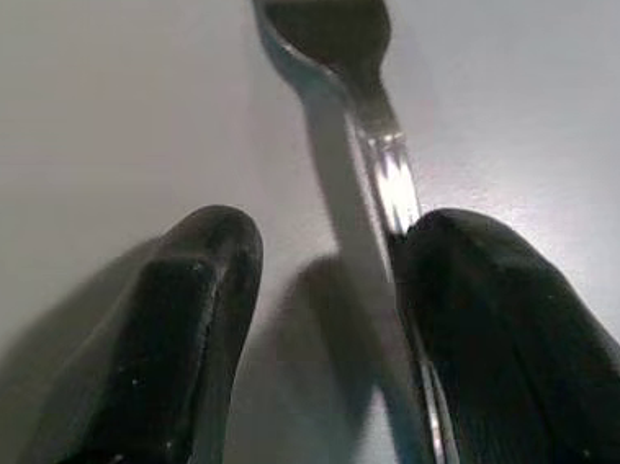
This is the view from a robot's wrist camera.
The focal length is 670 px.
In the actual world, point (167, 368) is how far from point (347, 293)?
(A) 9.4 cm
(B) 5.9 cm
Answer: B
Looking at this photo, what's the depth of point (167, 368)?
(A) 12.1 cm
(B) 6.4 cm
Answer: B
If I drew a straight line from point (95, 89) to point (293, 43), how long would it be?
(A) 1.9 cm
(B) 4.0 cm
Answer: B
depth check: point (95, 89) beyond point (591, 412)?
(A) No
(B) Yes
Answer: B
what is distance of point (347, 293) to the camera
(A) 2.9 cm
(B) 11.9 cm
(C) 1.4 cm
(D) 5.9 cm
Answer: B
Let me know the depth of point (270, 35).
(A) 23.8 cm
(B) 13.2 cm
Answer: B
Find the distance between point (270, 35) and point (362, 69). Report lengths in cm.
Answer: 2.1 cm.
